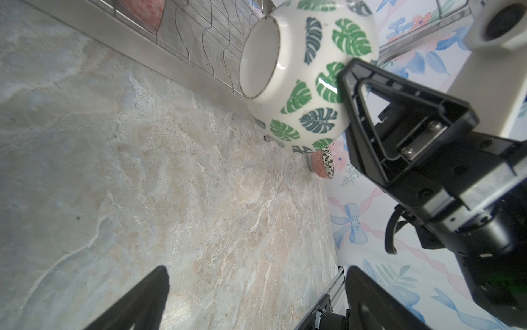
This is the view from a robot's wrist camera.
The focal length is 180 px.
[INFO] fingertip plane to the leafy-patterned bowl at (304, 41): 76 millimeters
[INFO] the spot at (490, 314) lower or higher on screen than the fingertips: lower
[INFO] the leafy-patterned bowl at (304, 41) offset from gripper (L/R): 31 millimeters right
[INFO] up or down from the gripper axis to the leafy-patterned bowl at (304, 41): up
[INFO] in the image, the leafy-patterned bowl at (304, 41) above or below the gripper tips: above
